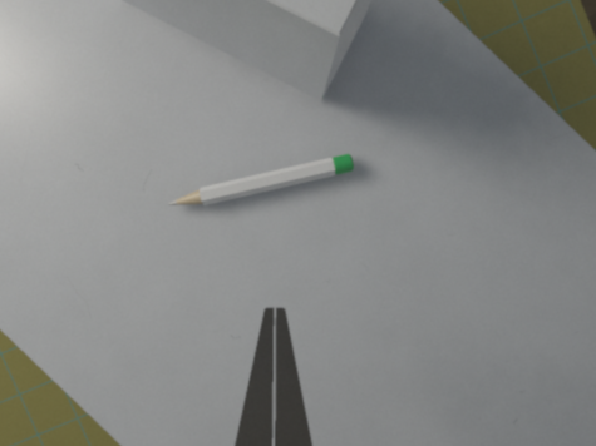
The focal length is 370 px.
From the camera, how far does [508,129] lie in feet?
0.664

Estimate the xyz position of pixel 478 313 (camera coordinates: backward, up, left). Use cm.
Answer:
(-20.7, -4.8, -9.6)

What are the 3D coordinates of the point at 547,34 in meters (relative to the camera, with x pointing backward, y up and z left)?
(-0.202, 0.098, -0.128)

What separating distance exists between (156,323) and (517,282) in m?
0.196

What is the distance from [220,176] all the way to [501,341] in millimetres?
174

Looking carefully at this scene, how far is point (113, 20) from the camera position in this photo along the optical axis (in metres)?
0.195

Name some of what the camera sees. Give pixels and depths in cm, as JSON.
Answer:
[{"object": "pencil", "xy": [269, 181], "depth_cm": 19.2}]

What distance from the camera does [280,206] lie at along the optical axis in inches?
7.94

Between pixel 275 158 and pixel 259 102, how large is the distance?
3.1cm

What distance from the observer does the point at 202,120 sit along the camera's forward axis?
199 millimetres

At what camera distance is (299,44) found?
144 mm

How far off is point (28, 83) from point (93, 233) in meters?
0.089

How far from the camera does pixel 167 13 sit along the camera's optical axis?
0.180 meters

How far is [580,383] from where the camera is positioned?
20.9 cm

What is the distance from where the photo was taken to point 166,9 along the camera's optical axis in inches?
6.91
